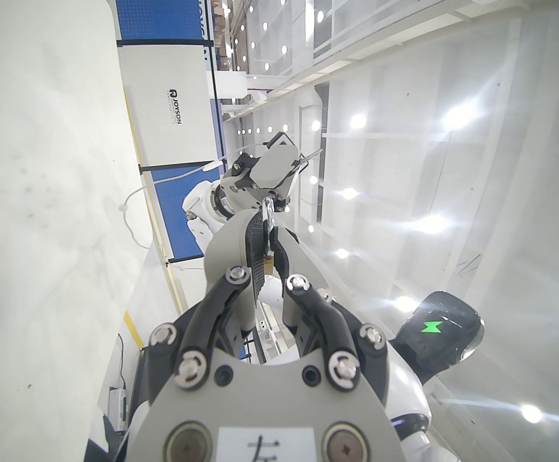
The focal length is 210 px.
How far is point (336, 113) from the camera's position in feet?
30.388

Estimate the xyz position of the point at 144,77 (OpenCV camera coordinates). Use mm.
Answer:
(-1532, -1858, 2399)

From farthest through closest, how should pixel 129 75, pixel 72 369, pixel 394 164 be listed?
pixel 394 164 → pixel 129 75 → pixel 72 369

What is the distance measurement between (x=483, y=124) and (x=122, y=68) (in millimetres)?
7855

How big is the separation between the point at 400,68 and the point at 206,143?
751.5cm

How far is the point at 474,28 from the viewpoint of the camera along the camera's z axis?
4.081 metres

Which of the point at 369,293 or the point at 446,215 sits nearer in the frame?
the point at 446,215

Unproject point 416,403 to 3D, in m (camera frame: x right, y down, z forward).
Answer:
(0.315, 0.372, 0.419)

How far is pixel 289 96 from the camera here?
10658mm

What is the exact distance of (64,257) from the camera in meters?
0.236

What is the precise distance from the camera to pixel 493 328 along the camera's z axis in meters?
4.141

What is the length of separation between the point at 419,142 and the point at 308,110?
5.928 meters

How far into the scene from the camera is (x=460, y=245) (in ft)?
19.722

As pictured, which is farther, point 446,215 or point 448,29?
point 446,215

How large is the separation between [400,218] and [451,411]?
216.34 inches

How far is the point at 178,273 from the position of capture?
4041 millimetres

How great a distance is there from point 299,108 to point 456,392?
12.174 meters

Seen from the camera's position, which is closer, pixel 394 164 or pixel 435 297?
pixel 435 297

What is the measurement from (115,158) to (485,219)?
26.172 feet

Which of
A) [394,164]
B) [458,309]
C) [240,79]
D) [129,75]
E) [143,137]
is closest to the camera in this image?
[458,309]

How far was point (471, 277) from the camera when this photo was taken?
5832 millimetres

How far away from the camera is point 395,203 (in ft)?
24.112

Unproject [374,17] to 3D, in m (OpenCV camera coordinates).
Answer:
(3.335, -6.879, 6.148)
